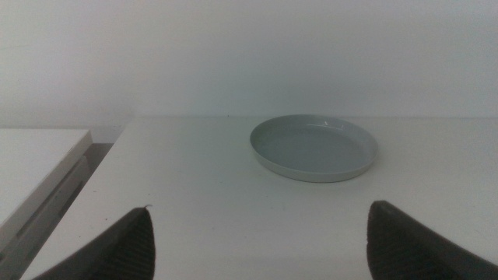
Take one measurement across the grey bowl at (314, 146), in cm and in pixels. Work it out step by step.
Real size: about 18.2 cm
Opposite edges: (251, 142), (378, 155)
Size in pixels = sqrt((378 - 251)^2 + (155 - 142)^2) = 128 px
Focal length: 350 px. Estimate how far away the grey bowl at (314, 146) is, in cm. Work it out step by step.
Distance from the camera = focal length * real size / size in pixels = 350 * 18.2 / 128 = 49.8 cm
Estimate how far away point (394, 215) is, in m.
0.103
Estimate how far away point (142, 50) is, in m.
0.587
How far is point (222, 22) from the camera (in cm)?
56.9
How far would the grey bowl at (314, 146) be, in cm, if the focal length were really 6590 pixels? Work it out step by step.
Distance from the camera = focal length * real size / size in pixels = 6590 * 18.2 / 128 = 937.0 cm
